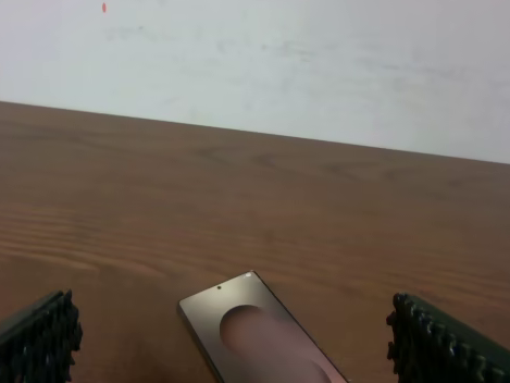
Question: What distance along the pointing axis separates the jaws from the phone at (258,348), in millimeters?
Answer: about 111 mm

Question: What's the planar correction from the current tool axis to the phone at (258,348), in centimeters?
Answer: 1.2 cm right, then 14.9 cm down

